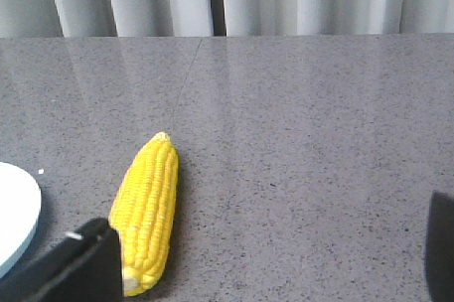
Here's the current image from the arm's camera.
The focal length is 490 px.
### Turning the camera which way, right or left, would succeed in moving the corn at (143,209) toward the centre of the frame?
Left

### Should a person facing the camera turn left to look at the corn at (143,209)?
No

